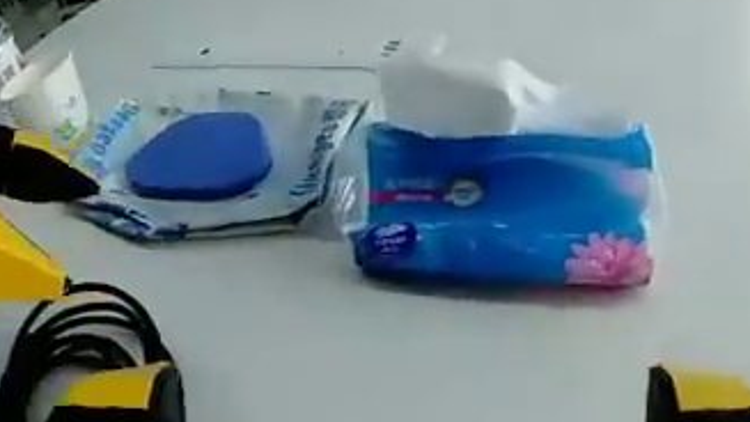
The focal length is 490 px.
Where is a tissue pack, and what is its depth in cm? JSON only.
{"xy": [528, 207], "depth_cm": 20.9}
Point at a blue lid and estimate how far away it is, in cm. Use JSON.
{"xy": [207, 159], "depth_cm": 29.3}
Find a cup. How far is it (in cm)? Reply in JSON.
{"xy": [44, 97], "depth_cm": 28.8}
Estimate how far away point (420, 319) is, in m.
0.206
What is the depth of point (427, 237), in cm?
20.6
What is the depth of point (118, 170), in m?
0.305
